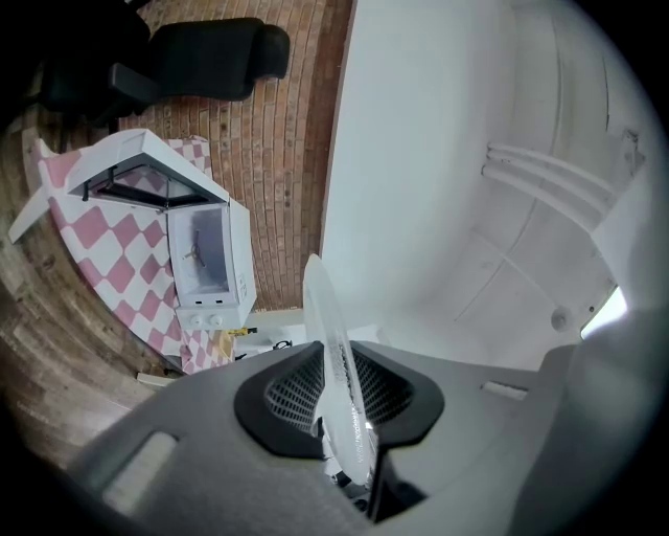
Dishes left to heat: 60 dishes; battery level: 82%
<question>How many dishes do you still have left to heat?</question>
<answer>60 dishes</answer>
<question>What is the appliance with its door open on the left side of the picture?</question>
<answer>It is a microwave.</answer>
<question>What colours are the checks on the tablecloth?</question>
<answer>The checks are pink and white.</answer>
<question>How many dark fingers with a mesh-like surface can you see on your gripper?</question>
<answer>There are two dark fingers.</answer>
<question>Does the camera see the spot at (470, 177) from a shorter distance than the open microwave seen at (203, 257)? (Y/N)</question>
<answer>N.</answer>
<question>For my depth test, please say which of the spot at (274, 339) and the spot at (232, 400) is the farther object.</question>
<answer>The spot at (274, 339).</answer>
